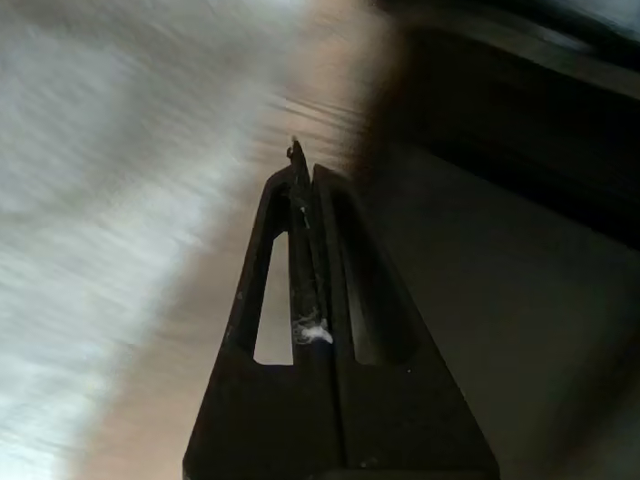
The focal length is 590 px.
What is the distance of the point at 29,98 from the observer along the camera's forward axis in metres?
0.14

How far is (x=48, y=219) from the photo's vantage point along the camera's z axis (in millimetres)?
157

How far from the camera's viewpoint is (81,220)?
6.56 inches

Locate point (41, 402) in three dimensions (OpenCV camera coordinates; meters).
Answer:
(-0.097, 0.057, 0.198)

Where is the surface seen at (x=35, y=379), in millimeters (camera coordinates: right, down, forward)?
(-95, 47, 189)

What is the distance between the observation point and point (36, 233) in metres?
0.16

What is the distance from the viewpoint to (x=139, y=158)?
17.4 centimetres

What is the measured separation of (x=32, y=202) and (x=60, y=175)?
10 mm

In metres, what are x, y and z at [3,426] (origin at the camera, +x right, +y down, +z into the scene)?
(-0.106, 0.063, 0.189)

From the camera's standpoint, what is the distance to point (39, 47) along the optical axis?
131 mm

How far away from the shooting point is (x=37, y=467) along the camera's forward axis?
0.711ft

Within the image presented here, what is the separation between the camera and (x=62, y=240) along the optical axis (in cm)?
16.5

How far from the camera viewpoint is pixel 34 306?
0.559 ft
